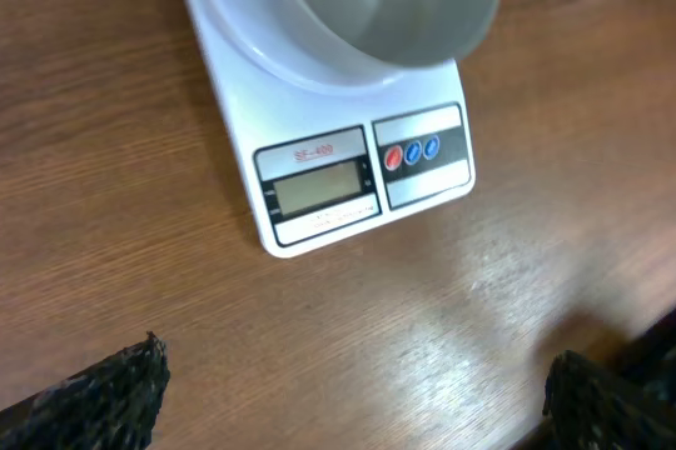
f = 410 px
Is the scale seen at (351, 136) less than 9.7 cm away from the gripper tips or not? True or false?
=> false
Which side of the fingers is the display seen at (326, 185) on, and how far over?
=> Around 2.1 cm to the left.
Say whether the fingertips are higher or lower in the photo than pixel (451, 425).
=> The fingertips are higher in the photo.
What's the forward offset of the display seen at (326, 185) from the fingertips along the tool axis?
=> That'd be 15.0 cm.
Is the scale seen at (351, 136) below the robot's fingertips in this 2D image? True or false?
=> False.
